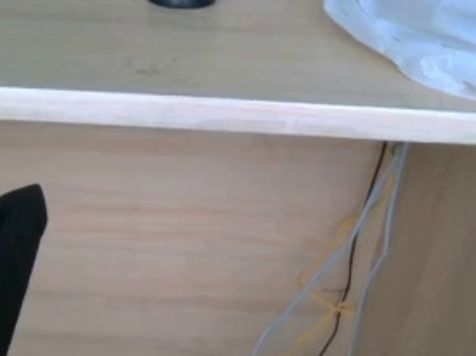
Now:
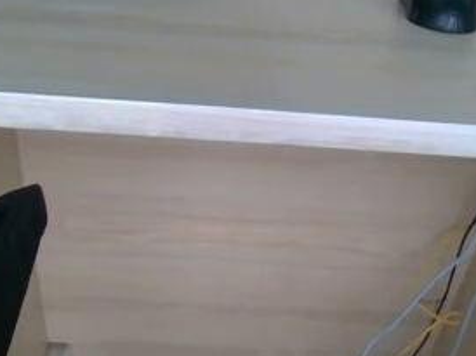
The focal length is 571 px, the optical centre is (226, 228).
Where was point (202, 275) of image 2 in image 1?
[104, 262]
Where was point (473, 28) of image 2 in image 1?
[207, 3]
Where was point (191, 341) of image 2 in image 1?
[106, 328]
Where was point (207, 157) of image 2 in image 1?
[88, 144]
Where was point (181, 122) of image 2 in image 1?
out of view
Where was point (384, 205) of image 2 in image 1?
[273, 193]
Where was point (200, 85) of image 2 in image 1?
out of view
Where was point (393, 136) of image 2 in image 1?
out of view
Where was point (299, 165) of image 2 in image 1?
[180, 153]
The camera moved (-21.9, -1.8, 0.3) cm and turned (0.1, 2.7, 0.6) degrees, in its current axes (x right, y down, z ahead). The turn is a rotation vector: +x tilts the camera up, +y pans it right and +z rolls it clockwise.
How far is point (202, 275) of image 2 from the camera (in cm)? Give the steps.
Match in image 1: (104, 262)
Lens distortion: small
Without the rotation = (104, 262) rotated by (-0.1, -2.7, -0.6) degrees = (76, 265)
Shift in x = 76 − 202 = -126 px
Pixels from centre = 76 − 226 = -150 px
Depth = (focal length × move right − pixels from centre × move ahead) ÷ shift = (571 × (-21.9) − (-150) × 0.3) ÷ (-126) = (-12504.9 − (-45)) ÷ (-126) = -12459.9 ÷ (-126) = 98.9 cm
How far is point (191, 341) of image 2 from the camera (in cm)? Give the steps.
Match in image 1: (106, 328)
Lens distortion: small
Without the rotation = (106, 328) rotated by (-0.1, -2.7, -0.6) degrees = (79, 332)
Shift in x = 79 − 191 = -112 px
Pixels from centre = 79 − 226 = -147 px
Depth = (focal length × move right − pixels from centre × move ahead) ÷ shift = (571 × (-21.9) − (-147) × 0.3) ÷ (-112) = (-12504.9 − (-44.1)) ÷ (-112) = -12460.8 ÷ (-112) = 111.3 cm
